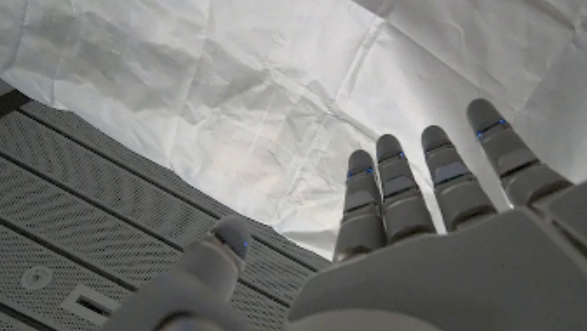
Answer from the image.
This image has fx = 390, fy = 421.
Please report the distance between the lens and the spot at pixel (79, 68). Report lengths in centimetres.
74.8
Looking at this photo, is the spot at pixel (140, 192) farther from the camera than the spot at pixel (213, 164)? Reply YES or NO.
YES
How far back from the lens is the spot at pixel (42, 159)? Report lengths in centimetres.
153.4
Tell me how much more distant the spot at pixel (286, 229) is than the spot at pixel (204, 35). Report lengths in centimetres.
15.8
